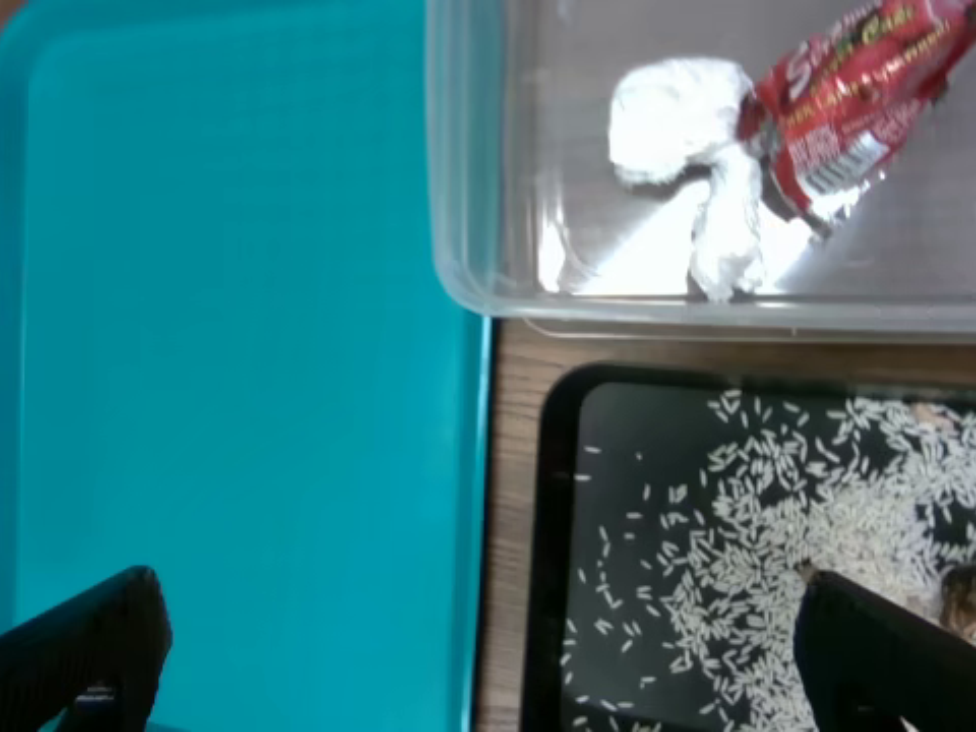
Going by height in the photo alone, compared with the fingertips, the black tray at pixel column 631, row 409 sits higher.
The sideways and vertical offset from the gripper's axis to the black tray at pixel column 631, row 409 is 7 cm to the right and 7 cm down.
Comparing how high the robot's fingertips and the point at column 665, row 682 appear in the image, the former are higher.
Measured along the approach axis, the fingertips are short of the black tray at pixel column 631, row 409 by 18 cm.
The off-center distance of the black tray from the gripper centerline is 7 cm to the right.
